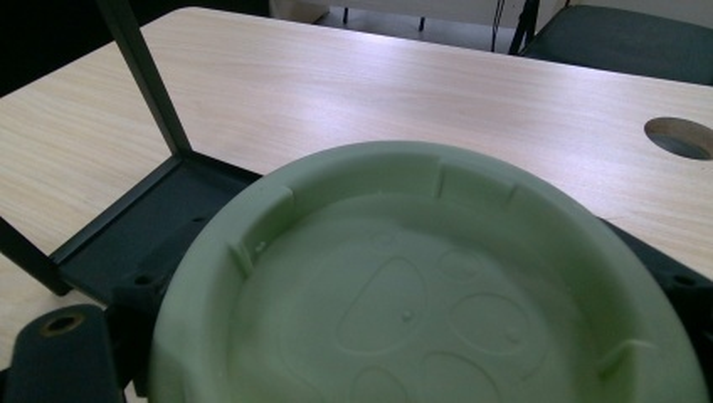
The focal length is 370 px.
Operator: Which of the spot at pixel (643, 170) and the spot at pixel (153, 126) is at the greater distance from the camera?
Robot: The spot at pixel (153, 126).
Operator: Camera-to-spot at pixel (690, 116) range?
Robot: 277 mm.
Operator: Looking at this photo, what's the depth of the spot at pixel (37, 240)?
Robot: 219 mm.
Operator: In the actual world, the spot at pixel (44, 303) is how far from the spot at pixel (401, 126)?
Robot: 245 mm.
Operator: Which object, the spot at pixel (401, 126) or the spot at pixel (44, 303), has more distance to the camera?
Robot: The spot at pixel (401, 126).
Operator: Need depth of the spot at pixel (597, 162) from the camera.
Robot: 246 mm.
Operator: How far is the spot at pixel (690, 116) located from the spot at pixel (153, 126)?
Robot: 419 mm.
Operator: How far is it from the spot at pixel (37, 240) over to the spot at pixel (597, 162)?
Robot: 361 mm.
